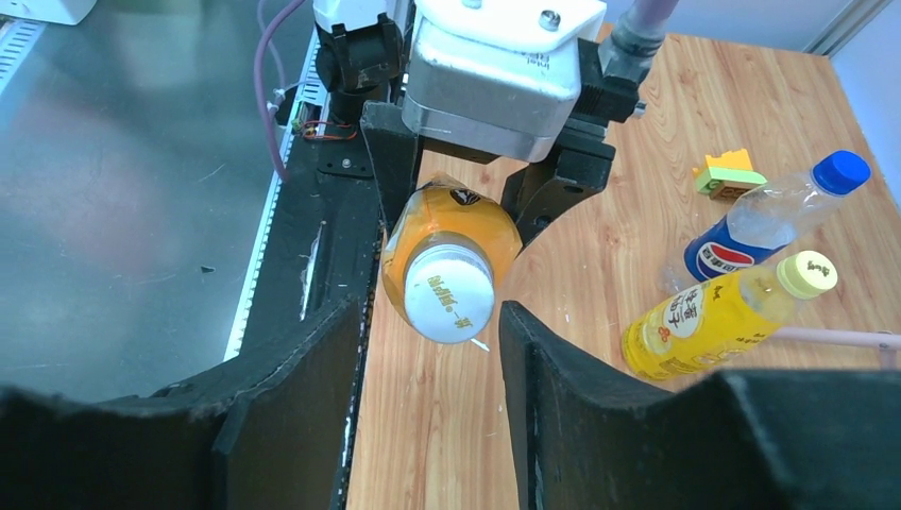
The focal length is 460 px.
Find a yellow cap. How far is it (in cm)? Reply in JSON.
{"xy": [805, 271], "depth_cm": 30.0}
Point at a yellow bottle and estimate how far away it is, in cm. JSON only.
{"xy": [708, 324], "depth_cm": 36.9}
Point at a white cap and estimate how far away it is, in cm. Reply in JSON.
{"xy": [448, 287], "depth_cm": 14.8}
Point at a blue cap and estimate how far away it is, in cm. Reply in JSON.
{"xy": [843, 170], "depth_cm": 33.2}
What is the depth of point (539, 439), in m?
0.08
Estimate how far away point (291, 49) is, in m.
0.63
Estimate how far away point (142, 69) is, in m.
0.58
